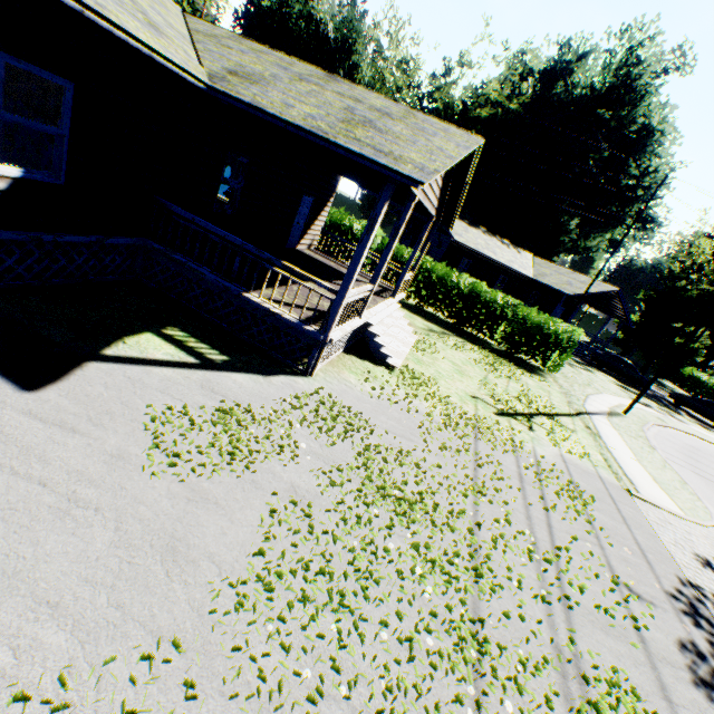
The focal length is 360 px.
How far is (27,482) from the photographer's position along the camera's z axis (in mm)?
3648

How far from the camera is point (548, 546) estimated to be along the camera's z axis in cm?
632

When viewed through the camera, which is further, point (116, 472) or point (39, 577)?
point (116, 472)

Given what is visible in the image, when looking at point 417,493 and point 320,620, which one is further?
point 417,493

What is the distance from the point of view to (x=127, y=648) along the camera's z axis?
287 cm

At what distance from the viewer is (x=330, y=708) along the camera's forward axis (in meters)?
3.07

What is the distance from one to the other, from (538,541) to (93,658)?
6.41 metres

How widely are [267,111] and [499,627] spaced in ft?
28.0

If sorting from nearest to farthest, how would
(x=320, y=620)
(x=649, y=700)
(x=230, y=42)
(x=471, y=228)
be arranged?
(x=320, y=620) → (x=649, y=700) → (x=230, y=42) → (x=471, y=228)

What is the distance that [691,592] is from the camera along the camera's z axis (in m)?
6.91

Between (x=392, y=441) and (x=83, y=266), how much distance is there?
24.1 ft

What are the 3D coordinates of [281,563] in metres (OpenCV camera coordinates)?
(-0.85, 2.33, 4.01)

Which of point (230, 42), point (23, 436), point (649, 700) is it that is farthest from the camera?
point (230, 42)

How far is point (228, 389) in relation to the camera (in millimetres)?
6418

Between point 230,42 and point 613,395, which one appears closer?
point 230,42

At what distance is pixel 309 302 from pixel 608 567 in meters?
8.48

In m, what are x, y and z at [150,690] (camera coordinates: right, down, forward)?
(-1.58, 2.54, 2.72)

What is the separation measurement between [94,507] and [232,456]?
5.38 feet

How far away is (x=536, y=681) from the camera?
4055mm

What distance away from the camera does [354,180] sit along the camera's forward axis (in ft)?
46.8

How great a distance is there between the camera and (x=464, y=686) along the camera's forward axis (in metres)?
3.68

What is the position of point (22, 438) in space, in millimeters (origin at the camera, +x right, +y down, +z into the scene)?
(-3773, 926, 4031)

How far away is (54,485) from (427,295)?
18.5m
